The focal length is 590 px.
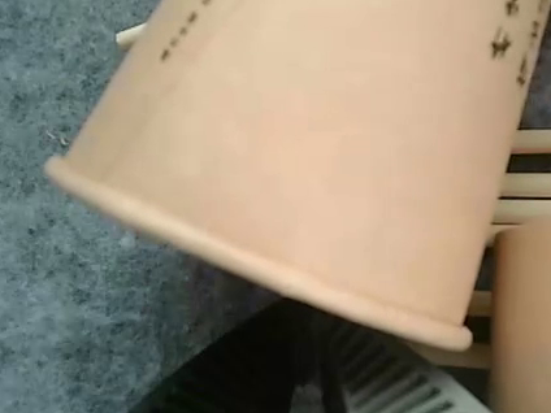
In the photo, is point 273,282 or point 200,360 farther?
point 200,360

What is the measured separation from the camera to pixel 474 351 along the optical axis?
0.406 feet

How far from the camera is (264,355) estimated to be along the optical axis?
0.346 feet

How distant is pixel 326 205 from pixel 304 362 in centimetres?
7.1

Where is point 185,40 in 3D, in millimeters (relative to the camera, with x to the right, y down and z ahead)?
(-12, -22, 81)

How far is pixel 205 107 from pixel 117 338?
0.09 meters

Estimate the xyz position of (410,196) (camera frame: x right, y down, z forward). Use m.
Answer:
(0.018, -0.001, 0.075)

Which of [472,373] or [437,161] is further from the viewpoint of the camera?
[472,373]

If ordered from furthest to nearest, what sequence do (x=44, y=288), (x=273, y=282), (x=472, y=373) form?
1. (x=44, y=288)
2. (x=472, y=373)
3. (x=273, y=282)

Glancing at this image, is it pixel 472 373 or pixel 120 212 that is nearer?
pixel 120 212

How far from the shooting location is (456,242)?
8.0 cm

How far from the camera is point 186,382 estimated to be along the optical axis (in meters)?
0.10

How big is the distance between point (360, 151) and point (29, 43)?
4.72 inches

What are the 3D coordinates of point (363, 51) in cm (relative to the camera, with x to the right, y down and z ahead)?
(1.1, -2.0, 7.4)

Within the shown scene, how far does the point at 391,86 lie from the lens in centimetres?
7.5

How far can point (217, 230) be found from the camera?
71mm

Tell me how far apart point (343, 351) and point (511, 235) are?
3.6cm

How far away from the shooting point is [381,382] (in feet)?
0.31

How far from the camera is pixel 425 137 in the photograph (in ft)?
0.25

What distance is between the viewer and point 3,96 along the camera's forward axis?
160 millimetres

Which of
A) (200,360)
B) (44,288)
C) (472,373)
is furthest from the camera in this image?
(44,288)
